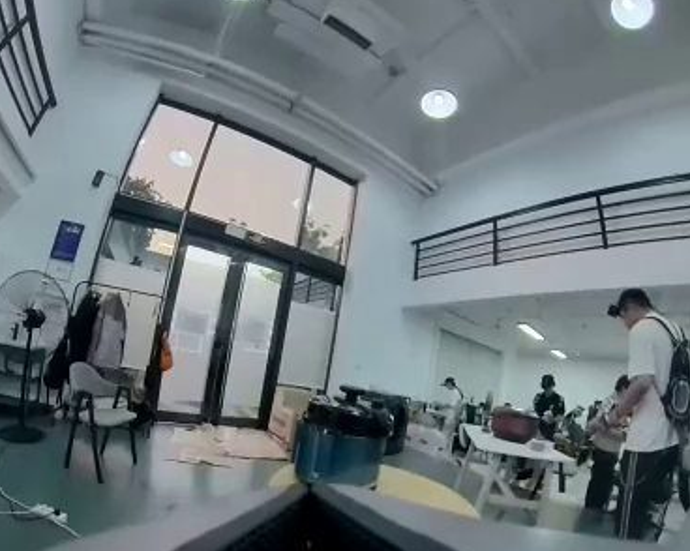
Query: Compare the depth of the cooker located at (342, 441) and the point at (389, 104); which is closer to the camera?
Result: the cooker located at (342, 441)
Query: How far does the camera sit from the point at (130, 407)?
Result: 172 centimetres
